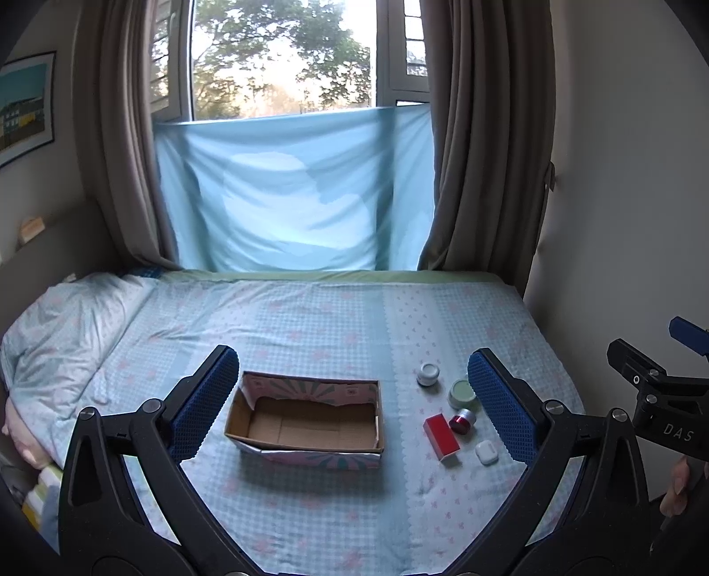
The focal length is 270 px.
- how far away is the blue cloth at pixel [293, 191] from the camera in this shot
[A] 67 inches
[B] 45 inches
- [B] 45 inches
- how far away is the red box at pixel [441, 437] from the camera in this shot
[A] 33 inches
[B] 57 inches
[C] 19 inches
[D] 11 inches
- [C] 19 inches
- how far away is the bed at pixel [337, 310] from the camera in this shot
[A] 130 inches
[B] 35 inches
[C] 67 inches
- [B] 35 inches
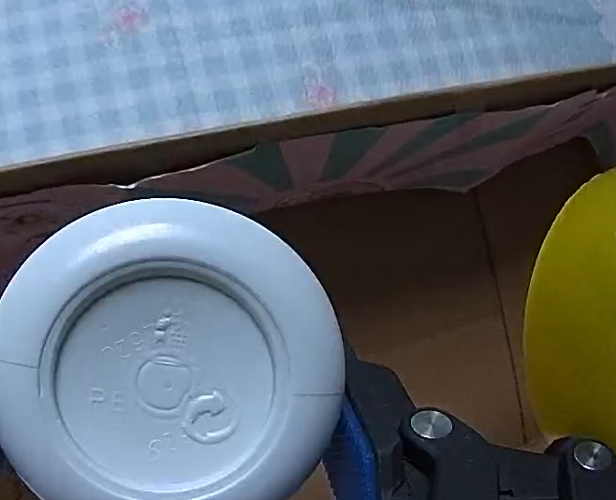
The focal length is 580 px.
- how far away is the open cardboard box at pixel [401, 307] from the camera in this shot
[A] 7 inches
[B] 4 inches
[C] 10 inches
[D] 5 inches
- [C] 10 inches
- how far away is the white plastic bottle at pixel [164, 369] from the camera in this shot
[A] 2 inches
[B] 1 inch
[C] 3 inches
- [C] 3 inches
- how far away is the point at [193, 345] from the camera in this shot
[A] 3 inches
[B] 6 inches
- [A] 3 inches
